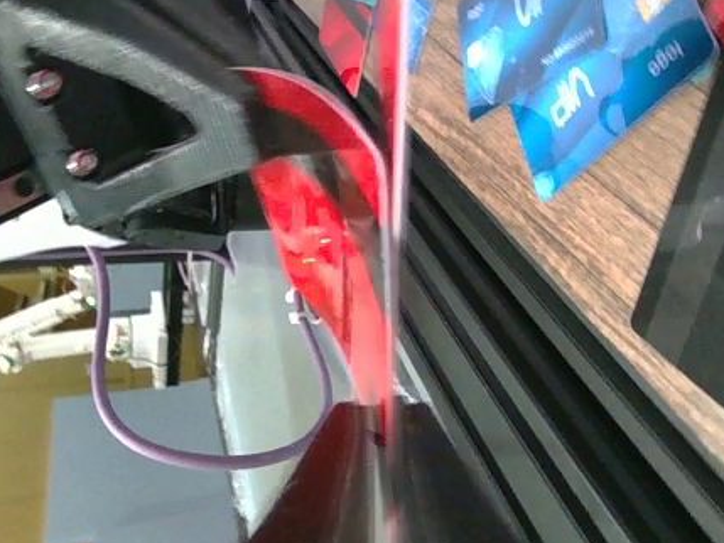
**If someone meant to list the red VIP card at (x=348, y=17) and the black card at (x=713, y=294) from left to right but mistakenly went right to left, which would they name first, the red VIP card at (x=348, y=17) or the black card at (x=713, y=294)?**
the black card

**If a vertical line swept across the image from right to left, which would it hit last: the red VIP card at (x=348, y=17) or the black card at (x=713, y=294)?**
the red VIP card

